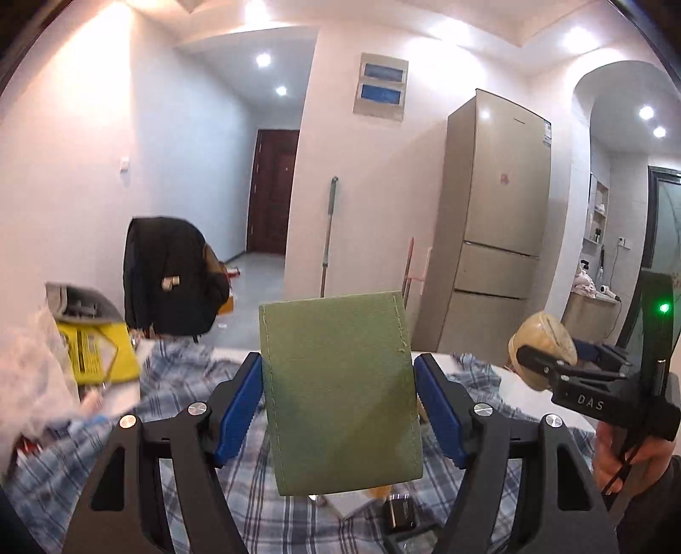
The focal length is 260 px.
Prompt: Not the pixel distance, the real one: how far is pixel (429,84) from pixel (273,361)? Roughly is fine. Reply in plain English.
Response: A straight line from pixel (429,84) to pixel (273,361) would be 195 centimeters long.

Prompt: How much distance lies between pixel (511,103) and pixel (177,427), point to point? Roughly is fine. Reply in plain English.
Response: Measured in 3D, the distance from pixel (511,103) to pixel (177,427) is 162 centimeters.

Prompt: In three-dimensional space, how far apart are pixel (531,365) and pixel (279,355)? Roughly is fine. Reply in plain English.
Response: The Euclidean distance from pixel (531,365) to pixel (279,355) measures 20 centimeters.

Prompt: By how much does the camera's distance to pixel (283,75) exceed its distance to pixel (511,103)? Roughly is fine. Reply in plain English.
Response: From the camera, pixel (283,75) is more distant than pixel (511,103) by 128 centimeters.

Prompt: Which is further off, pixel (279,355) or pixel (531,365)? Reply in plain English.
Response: Comparing pixel (279,355) with pixel (531,365), the object at greater depth is pixel (531,365).

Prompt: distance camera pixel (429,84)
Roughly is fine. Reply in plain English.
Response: In camera coordinates, pixel (429,84) has a depth of 130 centimeters.

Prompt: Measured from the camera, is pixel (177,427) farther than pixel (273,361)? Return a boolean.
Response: false

